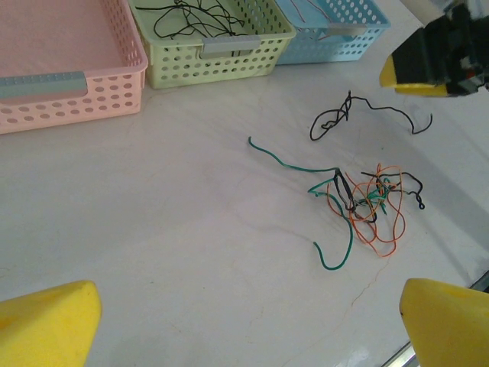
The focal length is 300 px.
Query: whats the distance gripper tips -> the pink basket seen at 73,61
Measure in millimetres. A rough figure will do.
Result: 416 mm
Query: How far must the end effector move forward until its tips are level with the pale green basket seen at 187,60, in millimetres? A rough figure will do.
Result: 334 mm
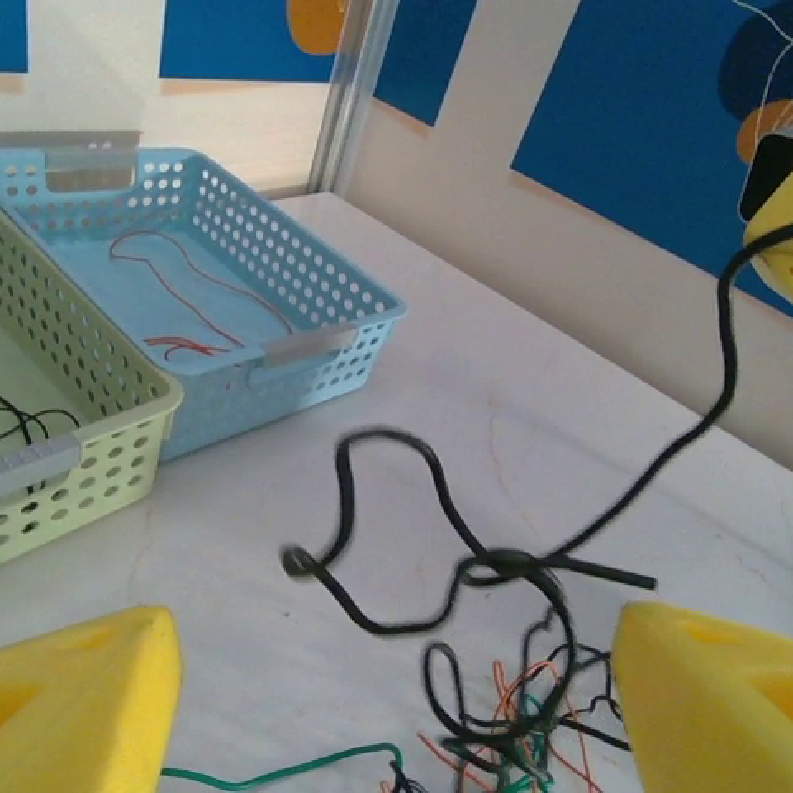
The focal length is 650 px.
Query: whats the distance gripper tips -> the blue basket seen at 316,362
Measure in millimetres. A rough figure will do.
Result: 360 mm
